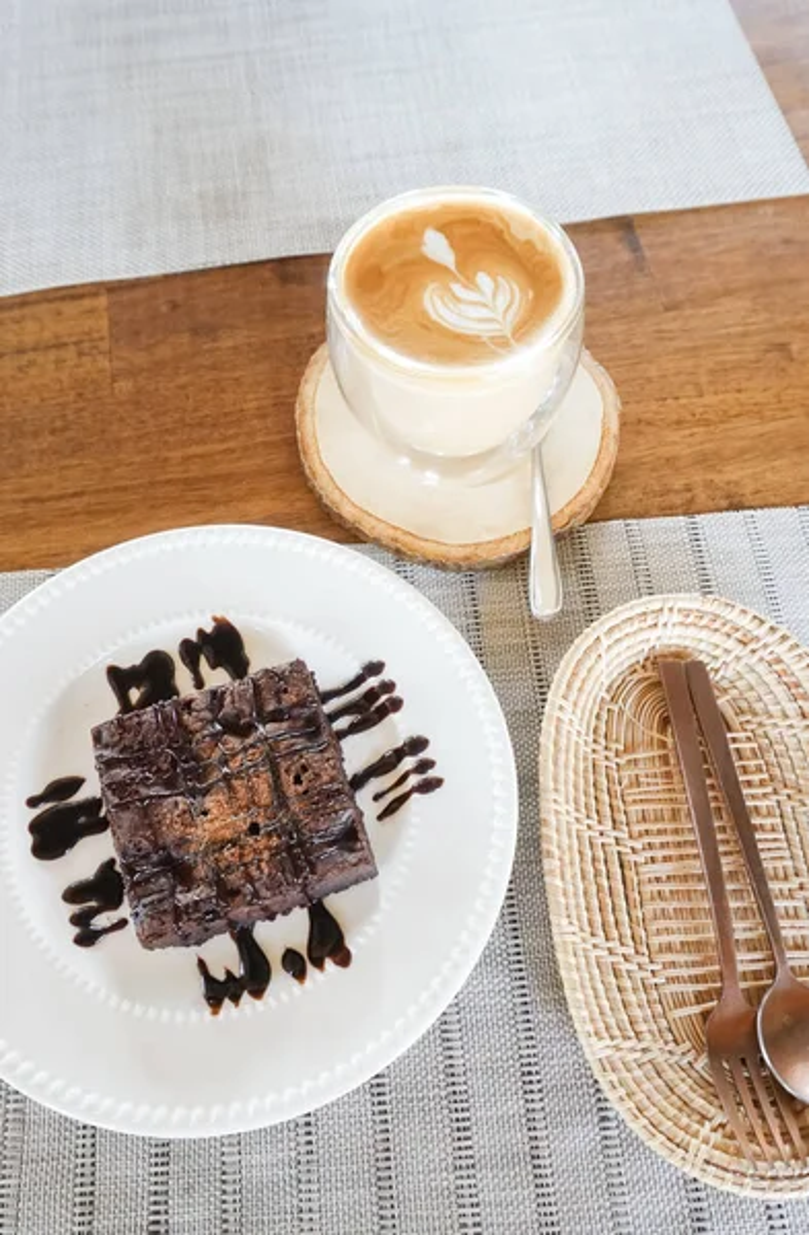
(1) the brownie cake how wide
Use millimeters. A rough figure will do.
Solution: 81 mm
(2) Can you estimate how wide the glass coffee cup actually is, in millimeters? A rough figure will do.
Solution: 86 mm
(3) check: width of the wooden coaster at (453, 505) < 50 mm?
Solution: nope
